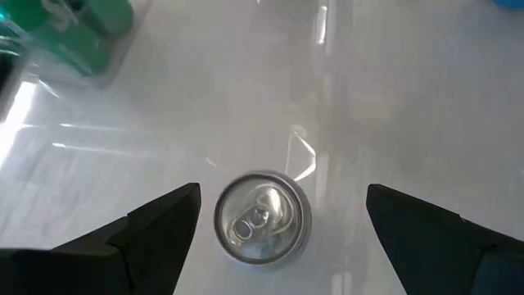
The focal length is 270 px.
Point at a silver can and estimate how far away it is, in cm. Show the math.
Pixel: (263, 209)
Endpoints: (214, 212), (310, 224)
Size in pixels = sqrt((310 - 214)^2 + (224 - 212)^2) = 97 px
Actual size: about 5.7 cm
Depth = focal length * actual size / size in pixels = 270 * 5.7 / 97 = 15.9 cm
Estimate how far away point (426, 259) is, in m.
0.074
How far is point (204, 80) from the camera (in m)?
0.330
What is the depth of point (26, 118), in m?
0.341
